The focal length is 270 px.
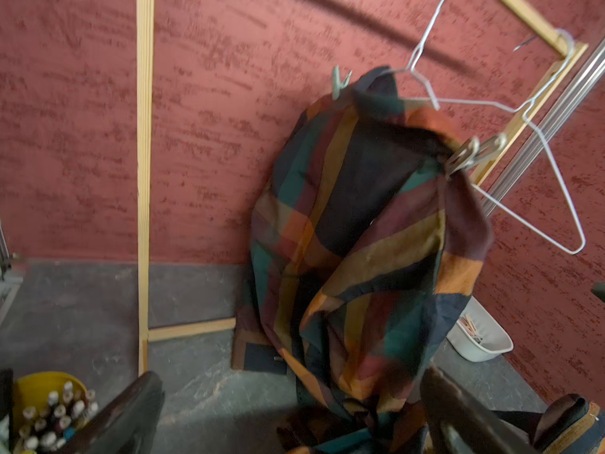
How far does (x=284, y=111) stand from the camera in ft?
1.65

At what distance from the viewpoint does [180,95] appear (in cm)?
43.3

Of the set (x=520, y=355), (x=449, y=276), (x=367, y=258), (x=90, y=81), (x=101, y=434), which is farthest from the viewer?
(x=520, y=355)

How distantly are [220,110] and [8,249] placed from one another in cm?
46.4

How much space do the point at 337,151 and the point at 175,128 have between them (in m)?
0.28

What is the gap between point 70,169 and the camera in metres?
0.44

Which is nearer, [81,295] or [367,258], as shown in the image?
[367,258]

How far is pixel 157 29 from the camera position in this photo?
0.38 metres

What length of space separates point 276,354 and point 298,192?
29.1cm

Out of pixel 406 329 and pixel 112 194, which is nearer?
pixel 406 329

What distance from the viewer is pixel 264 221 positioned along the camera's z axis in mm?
491

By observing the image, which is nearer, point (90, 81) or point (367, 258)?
point (367, 258)

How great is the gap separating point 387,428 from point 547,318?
26.89 inches

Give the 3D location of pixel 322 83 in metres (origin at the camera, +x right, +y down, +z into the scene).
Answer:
(0.036, -0.246, 0.498)

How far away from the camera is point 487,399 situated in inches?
25.30

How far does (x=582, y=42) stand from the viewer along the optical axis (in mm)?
657

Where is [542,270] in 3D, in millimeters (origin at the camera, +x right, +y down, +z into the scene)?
(659, 112, 769)

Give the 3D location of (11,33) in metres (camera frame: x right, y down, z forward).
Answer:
(-0.372, -0.231, 0.329)

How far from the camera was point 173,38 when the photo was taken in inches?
15.20

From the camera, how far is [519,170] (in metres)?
0.82

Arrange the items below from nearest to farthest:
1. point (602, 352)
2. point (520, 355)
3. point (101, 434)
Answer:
point (101, 434)
point (602, 352)
point (520, 355)

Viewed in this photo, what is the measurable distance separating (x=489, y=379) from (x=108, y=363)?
83.7 centimetres

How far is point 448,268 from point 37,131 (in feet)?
1.90
